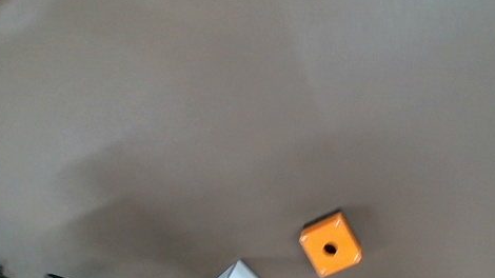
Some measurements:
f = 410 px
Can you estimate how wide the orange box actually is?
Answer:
Maybe 80 millimeters.
